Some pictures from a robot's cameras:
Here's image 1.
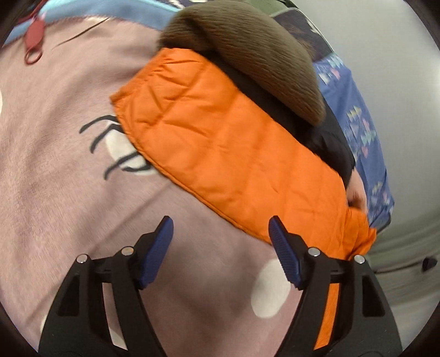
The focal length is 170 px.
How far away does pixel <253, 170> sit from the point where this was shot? about 16.9 centimeters
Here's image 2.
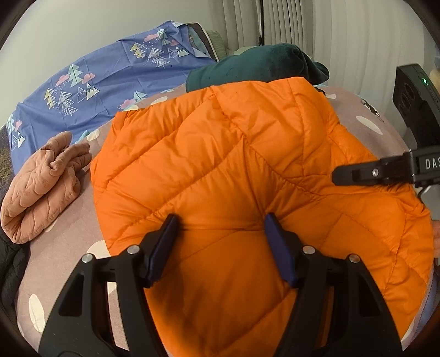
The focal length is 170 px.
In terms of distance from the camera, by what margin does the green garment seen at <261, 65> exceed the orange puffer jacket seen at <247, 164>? about 10.7 centimeters
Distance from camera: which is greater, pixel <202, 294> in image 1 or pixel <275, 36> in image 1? pixel <275, 36> in image 1
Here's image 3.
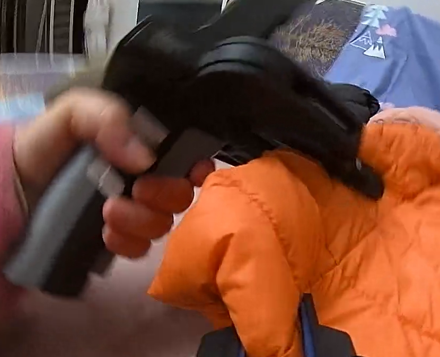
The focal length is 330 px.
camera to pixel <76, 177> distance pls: about 12.3 centimeters
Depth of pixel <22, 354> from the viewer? about 14.4 centimeters
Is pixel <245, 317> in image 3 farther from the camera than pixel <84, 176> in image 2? nope
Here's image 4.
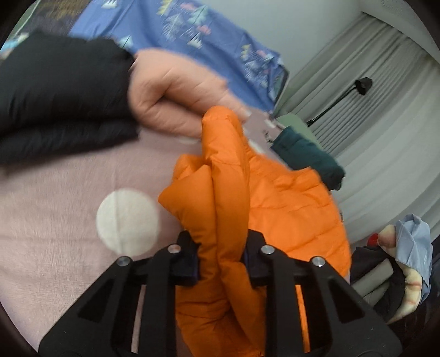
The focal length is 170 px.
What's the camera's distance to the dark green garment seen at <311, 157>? about 50.8 centimeters
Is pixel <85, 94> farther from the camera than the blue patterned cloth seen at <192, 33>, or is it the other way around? the blue patterned cloth seen at <192, 33>
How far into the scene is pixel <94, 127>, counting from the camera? about 15.9 centimeters
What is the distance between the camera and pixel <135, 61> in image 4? about 20.0 centimeters
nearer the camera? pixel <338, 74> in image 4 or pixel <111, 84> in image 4 pixel <111, 84> in image 4
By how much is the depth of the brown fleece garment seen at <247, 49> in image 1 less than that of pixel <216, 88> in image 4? 12.4 centimeters
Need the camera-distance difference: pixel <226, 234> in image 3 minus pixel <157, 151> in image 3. about -3.1 centimeters
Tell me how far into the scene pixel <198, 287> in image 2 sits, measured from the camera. about 8.0 centimeters
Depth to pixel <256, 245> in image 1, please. about 15.6 centimeters
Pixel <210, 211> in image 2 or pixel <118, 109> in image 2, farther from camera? pixel <118, 109> in image 2
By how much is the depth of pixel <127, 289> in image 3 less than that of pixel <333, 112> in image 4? 91.9 centimeters
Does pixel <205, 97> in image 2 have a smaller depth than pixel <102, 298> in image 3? yep
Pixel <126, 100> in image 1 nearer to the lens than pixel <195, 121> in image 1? yep
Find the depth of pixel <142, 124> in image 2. about 12.8 centimeters
